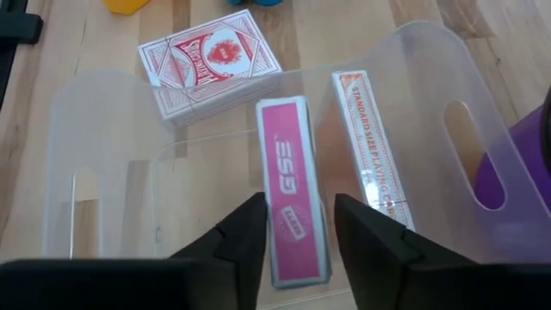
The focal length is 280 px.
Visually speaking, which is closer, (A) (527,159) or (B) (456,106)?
(A) (527,159)

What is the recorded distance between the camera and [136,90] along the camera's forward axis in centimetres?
21.8

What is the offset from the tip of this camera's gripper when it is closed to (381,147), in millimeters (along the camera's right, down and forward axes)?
(38, -22, 19)

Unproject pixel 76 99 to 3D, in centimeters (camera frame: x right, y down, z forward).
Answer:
(-15.4, -4.4, 21.5)

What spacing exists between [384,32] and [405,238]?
0.220 m

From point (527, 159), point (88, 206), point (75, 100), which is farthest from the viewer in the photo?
point (75, 100)

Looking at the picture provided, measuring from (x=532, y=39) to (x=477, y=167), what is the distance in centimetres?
13.7

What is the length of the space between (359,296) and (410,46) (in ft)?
0.720

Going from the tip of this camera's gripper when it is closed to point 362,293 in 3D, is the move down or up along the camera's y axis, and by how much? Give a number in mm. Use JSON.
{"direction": "down", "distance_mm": 21}

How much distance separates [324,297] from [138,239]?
0.411ft

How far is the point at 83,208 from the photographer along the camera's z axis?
189mm

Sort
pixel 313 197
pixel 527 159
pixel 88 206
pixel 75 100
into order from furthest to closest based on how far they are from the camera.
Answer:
pixel 75 100, pixel 88 206, pixel 527 159, pixel 313 197

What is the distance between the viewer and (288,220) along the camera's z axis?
0.098 meters

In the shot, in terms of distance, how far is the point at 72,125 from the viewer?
0.208 m

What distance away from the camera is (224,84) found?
0.199 meters

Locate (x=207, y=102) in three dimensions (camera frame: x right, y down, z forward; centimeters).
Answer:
(-4.7, -3.8, 19.6)

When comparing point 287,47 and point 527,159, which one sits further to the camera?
point 287,47

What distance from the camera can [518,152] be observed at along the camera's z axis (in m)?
0.149

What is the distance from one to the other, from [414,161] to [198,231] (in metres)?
0.159

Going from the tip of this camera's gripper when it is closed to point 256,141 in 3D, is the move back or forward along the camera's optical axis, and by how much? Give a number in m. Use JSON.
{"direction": "forward", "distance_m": 0.096}

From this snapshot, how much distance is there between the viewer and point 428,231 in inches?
7.33

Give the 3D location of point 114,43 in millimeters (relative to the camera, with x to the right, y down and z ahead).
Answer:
(-134, -94, 232)

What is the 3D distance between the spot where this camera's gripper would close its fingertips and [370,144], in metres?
0.045

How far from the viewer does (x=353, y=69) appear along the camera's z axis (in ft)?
0.741

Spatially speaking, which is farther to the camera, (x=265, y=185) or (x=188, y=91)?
(x=188, y=91)

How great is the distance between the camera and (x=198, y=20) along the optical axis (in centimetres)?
24.0

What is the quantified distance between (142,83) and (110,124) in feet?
0.130
